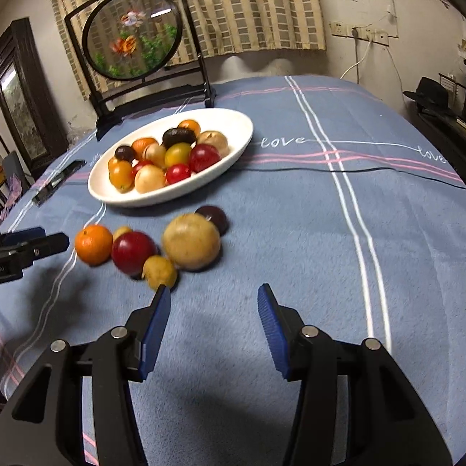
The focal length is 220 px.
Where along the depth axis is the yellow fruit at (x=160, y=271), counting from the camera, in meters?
Approximately 0.163 m.
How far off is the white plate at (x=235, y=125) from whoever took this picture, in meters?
Around 0.308 m.
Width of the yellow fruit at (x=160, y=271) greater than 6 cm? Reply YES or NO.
NO
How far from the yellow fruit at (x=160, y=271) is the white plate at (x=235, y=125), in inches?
Somewhere around 10.0 in.
